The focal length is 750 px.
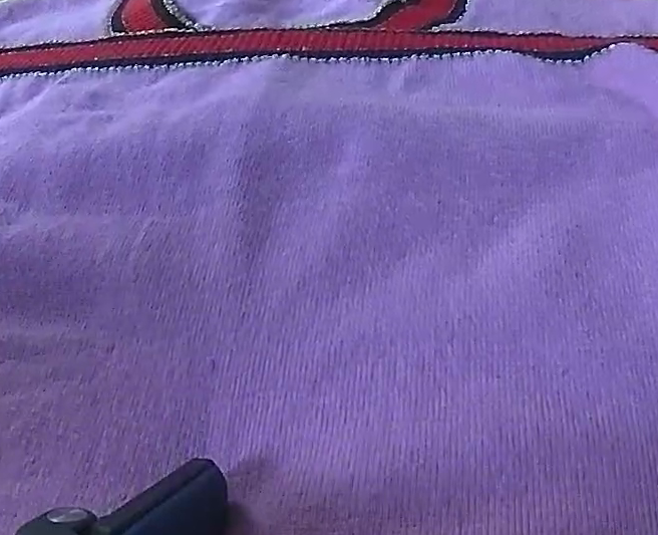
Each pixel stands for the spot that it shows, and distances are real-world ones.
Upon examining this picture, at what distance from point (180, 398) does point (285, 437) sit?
28 millimetres

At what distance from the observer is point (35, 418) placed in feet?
0.56

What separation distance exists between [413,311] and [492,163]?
2.33 inches

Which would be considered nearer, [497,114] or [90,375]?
[90,375]

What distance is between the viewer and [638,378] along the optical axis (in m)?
0.16

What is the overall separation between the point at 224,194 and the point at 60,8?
219mm

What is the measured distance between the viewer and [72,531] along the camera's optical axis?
0.09 m

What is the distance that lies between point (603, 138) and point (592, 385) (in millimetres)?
94

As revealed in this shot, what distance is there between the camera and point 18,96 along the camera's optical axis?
27.8 cm

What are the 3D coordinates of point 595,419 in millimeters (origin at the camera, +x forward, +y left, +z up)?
(152, -56, -33)

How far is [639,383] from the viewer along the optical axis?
156 mm

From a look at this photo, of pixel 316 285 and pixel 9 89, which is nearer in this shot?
pixel 316 285

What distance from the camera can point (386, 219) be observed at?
20.1 cm

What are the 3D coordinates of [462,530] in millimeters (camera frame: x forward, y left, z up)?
(138, -25, -51)

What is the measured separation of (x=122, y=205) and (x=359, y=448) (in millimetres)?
110

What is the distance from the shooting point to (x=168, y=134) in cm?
23.6

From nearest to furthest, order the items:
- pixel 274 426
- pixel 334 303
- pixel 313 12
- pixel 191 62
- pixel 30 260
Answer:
pixel 274 426 < pixel 334 303 < pixel 30 260 < pixel 191 62 < pixel 313 12

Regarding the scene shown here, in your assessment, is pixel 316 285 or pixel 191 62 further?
pixel 191 62

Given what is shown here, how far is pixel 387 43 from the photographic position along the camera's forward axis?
10.73 inches

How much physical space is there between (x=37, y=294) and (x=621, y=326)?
0.16m

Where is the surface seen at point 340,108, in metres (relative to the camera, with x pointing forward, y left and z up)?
(0.241, -0.003, 0.051)

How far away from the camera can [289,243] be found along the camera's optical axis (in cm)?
20.1

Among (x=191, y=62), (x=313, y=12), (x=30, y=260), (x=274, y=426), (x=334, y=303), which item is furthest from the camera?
(x=313, y=12)
